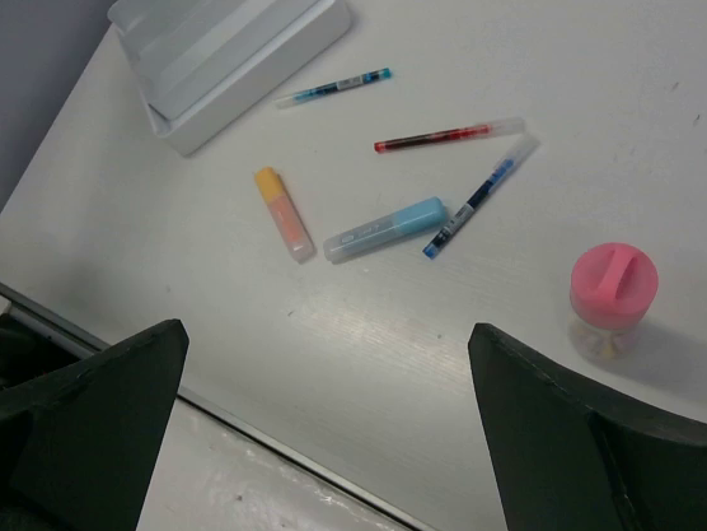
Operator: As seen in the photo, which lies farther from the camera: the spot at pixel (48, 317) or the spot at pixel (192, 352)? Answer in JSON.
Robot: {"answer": "spot at pixel (48, 317)"}
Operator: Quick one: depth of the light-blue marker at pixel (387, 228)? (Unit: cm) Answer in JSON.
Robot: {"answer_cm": 45.4}
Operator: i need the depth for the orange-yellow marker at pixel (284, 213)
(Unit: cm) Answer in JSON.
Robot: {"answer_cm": 50.8}
